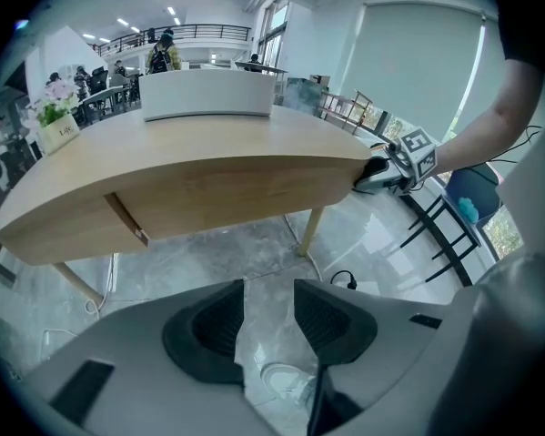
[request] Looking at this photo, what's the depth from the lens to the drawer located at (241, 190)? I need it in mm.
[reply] 169mm
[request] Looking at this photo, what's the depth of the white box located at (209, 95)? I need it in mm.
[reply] 181mm
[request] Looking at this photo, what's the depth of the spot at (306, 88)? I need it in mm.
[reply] 1618mm
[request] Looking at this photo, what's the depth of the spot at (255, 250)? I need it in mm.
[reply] 557mm
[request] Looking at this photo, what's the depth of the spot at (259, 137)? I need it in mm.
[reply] 154mm
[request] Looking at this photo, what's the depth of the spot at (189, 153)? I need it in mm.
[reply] 106mm
